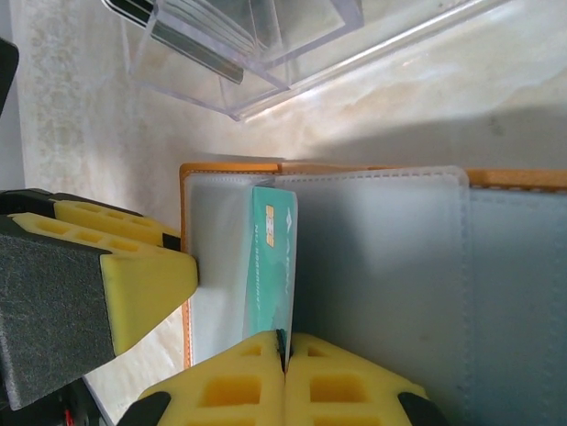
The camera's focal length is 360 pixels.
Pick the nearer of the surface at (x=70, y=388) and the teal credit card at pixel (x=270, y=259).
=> The teal credit card at pixel (x=270, y=259) is nearer.
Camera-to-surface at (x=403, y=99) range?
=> It's 86 mm away.
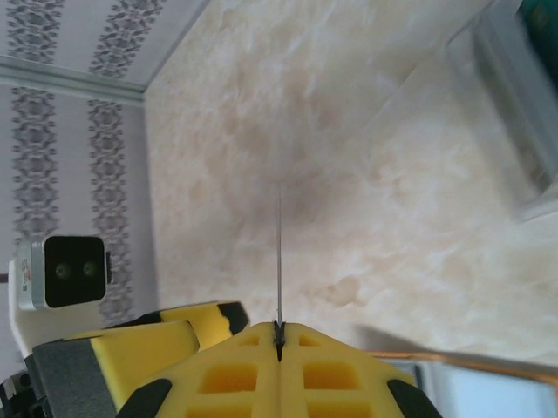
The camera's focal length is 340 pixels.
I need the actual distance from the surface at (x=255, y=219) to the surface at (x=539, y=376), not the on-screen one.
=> Estimated: 305 mm.
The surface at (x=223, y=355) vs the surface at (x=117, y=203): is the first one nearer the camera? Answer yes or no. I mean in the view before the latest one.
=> yes
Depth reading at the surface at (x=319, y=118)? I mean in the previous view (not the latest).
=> Around 105 mm.
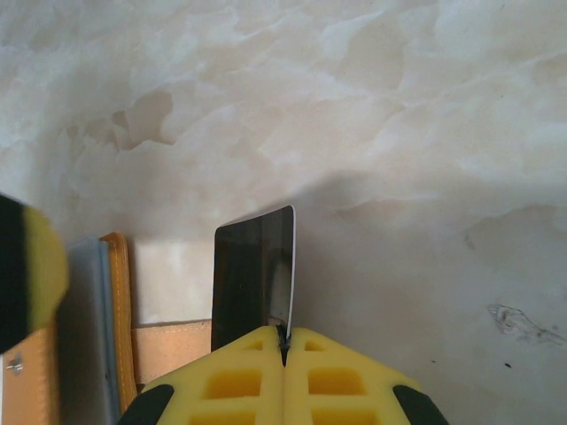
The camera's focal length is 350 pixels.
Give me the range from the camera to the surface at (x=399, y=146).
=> Its depth is about 107 mm.
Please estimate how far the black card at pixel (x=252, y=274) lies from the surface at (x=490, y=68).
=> Estimated: 93 mm.
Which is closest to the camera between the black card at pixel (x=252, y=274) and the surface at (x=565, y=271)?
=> The surface at (x=565, y=271), by the look of it.
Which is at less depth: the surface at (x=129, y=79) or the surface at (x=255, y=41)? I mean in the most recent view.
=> the surface at (x=255, y=41)
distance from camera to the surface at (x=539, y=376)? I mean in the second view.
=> It's about 199 mm away.
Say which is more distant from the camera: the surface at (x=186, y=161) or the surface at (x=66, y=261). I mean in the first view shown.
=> Farther: the surface at (x=186, y=161)
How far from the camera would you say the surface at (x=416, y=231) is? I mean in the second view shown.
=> About 260 mm from the camera.
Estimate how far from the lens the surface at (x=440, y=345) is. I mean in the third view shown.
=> Around 95 mm.
